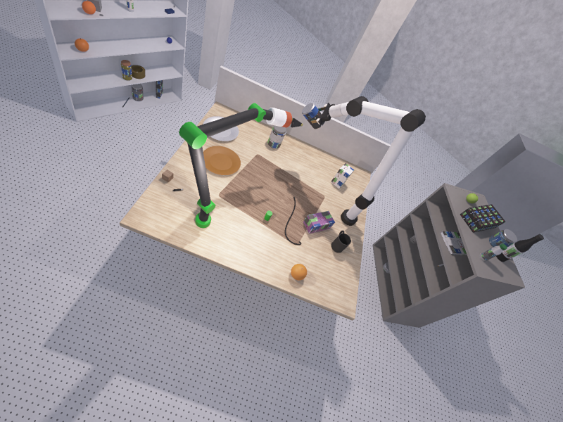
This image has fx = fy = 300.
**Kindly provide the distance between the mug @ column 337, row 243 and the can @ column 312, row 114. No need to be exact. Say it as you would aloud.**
two feet

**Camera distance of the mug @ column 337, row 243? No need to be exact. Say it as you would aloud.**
five feet

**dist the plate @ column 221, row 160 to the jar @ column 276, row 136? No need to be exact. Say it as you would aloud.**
one foot

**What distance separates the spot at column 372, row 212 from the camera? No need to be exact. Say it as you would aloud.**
nine feet

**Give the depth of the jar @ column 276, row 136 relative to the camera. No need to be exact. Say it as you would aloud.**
six feet

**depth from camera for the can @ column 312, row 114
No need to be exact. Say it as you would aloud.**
five feet

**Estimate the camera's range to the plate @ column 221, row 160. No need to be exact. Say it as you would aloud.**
five feet

